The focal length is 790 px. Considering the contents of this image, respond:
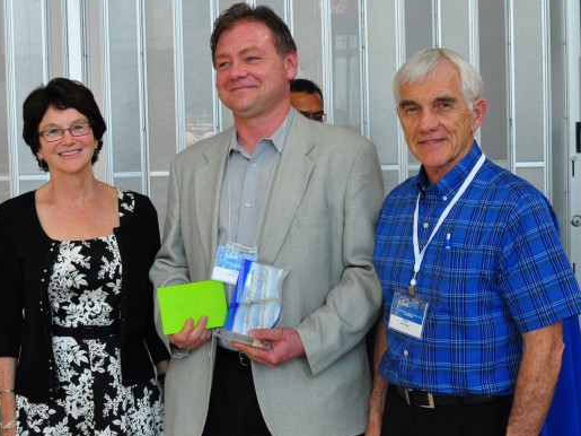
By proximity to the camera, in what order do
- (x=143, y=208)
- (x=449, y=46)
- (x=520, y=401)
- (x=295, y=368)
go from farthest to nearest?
(x=449, y=46) > (x=143, y=208) > (x=295, y=368) > (x=520, y=401)

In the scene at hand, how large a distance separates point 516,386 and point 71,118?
167 centimetres

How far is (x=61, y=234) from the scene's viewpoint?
2.68 metres

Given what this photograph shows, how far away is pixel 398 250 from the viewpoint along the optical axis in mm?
2208

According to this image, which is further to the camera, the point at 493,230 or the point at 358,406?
the point at 358,406

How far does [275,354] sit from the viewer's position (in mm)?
2219

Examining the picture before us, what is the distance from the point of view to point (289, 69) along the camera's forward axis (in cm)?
249

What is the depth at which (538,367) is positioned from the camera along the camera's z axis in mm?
1952

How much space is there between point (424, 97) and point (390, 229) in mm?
400

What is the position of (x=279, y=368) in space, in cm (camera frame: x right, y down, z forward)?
(-3, 44, 233)

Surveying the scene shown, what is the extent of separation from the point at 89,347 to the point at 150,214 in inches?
20.6

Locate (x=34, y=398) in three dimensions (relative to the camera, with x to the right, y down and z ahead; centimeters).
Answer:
(-86, 60, 262)

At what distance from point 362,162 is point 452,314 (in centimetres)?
59

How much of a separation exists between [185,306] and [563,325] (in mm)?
1030

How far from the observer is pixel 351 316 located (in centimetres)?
230

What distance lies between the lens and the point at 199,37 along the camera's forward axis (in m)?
3.58

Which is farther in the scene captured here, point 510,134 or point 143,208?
point 510,134

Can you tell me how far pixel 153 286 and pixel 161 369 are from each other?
411mm

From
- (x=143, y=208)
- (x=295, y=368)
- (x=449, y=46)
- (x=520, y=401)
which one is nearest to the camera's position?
(x=520, y=401)

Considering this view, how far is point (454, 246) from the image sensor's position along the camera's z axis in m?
2.04

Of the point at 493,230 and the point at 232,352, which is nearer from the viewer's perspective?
the point at 493,230

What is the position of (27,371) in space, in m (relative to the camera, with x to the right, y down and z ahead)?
(-0.88, 0.51, 2.62)

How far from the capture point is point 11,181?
3.65m
